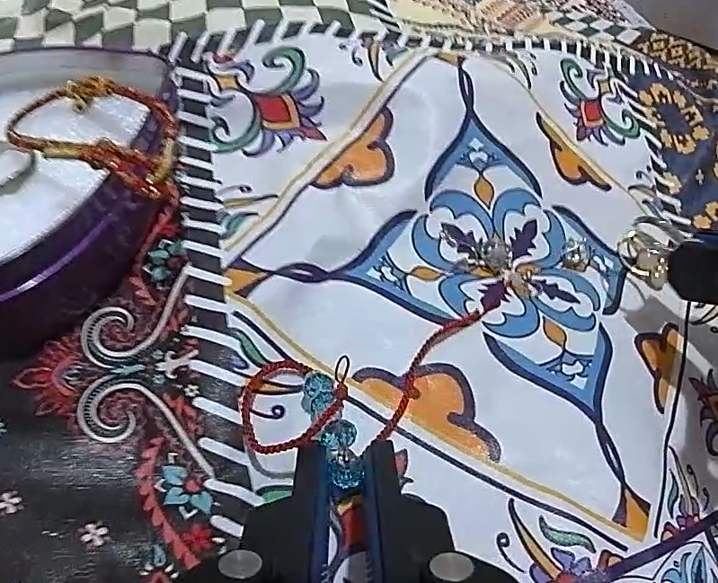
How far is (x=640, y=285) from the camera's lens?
193 mm

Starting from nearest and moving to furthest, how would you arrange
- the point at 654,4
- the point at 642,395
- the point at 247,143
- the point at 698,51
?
the point at 642,395 < the point at 247,143 < the point at 698,51 < the point at 654,4

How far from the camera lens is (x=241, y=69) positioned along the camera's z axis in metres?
0.189

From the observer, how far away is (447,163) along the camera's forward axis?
190 millimetres

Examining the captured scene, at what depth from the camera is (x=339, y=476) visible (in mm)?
119

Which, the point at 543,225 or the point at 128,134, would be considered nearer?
the point at 128,134

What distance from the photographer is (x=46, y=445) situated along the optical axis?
11.1 centimetres

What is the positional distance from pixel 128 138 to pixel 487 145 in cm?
12.5

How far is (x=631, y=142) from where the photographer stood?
0.730 ft

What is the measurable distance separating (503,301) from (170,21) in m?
0.164

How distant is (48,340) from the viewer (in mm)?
131

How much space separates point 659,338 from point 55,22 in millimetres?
272

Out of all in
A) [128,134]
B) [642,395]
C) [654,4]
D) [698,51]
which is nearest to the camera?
[128,134]

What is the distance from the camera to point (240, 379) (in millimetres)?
134

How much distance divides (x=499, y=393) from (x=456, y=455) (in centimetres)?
2.3

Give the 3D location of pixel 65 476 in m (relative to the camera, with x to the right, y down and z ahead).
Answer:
(-0.067, 0.041, 0.107)

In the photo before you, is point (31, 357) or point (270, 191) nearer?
point (31, 357)

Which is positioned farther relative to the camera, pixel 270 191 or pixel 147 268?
pixel 270 191

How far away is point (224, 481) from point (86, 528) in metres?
0.034

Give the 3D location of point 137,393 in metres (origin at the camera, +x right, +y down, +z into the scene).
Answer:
(-0.055, 0.025, 0.127)

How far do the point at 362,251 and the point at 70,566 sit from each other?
120mm

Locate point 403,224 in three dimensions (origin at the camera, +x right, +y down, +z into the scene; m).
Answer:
(0.015, -0.022, 0.180)

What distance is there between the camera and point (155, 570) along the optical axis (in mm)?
99
